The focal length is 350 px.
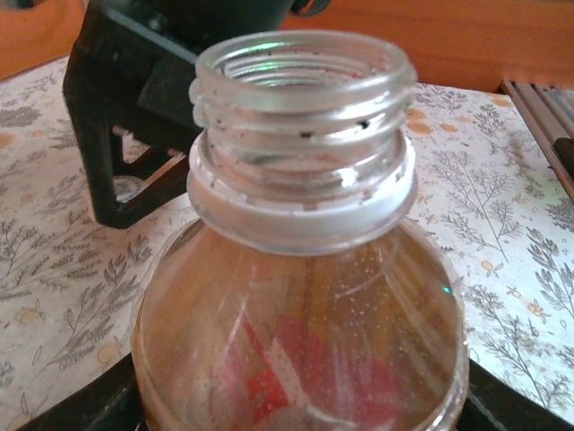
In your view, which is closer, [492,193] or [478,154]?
[492,193]

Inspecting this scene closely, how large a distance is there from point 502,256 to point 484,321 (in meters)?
0.070

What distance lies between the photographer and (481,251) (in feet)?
0.901

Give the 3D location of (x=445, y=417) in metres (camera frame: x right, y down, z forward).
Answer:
(0.028, 0.036, 0.062)

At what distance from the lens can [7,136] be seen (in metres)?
0.373

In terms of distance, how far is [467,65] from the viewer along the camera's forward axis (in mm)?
569

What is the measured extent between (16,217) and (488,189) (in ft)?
1.378

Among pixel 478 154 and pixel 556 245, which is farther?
pixel 478 154

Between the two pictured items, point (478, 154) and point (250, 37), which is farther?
point (478, 154)

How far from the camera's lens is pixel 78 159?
346mm

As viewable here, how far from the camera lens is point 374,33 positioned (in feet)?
1.857

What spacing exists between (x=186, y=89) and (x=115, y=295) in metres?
0.168

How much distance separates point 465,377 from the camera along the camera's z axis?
6.6cm

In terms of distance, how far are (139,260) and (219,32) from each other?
0.182 metres

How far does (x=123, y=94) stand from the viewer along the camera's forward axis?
4.44 inches

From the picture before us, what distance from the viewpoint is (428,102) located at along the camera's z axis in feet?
1.621

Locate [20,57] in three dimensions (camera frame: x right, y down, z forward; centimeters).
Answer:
(-42.5, -24.9, 55.0)

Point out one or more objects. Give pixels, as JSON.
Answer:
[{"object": "amber bottle", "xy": [300, 269]}]
